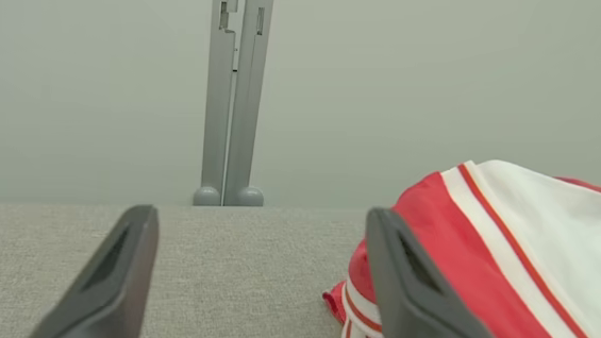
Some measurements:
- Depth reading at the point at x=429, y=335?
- 0.08 m
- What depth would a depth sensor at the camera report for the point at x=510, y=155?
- 0.87 m
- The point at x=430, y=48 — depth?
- 0.76 m
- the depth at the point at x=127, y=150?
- 0.71 m
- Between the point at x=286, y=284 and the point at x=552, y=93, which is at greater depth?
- The point at x=552, y=93
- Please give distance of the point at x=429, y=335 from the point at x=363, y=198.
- 0.76 m
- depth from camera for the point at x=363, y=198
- 0.84 m
